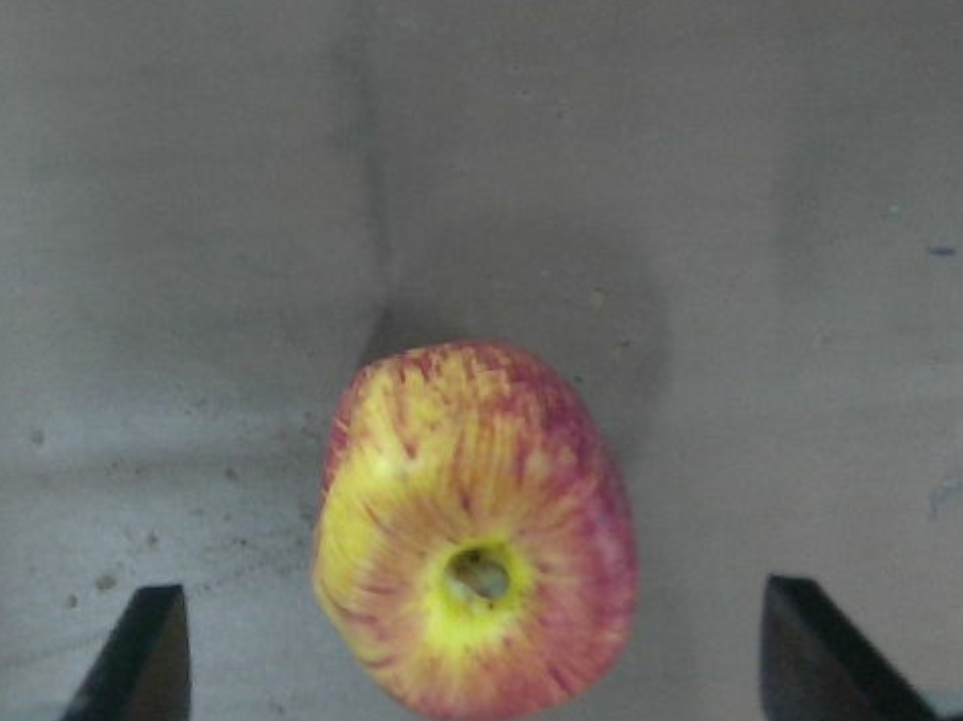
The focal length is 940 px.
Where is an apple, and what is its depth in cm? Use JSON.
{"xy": [479, 570], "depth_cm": 17.0}
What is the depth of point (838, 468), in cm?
22.9
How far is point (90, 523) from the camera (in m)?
0.23
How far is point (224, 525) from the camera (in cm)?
23.0
